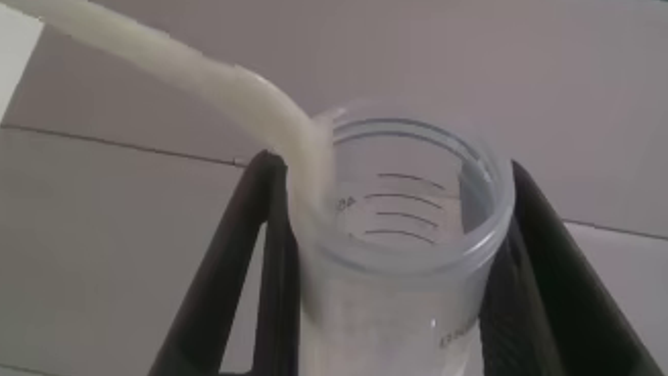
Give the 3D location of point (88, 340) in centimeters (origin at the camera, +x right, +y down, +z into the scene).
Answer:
(-37.9, 23.5, 101.7)

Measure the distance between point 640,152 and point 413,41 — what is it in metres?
0.425

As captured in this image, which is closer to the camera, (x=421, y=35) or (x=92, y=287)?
(x=92, y=287)

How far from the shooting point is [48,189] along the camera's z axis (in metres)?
1.104

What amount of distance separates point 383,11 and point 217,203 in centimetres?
43.7

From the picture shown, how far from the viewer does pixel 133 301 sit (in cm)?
104.6

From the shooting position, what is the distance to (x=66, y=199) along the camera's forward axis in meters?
1.100

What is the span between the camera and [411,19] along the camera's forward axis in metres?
1.153

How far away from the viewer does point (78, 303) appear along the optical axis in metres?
1.040

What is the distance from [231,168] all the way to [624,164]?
66.3 centimetres

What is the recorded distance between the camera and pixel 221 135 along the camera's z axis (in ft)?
3.783

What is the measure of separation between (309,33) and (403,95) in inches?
7.69

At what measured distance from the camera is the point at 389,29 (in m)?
1.153

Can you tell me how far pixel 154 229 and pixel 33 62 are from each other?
0.380 metres

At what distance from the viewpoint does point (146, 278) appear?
1.060 metres

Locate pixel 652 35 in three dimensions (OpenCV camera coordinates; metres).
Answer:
(0.544, -0.260, 1.137)

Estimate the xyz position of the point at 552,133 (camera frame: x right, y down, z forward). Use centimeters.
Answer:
(37.0, -9.1, 112.7)

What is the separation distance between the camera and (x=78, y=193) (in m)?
1.104

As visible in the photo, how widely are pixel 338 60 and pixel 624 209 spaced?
0.544m
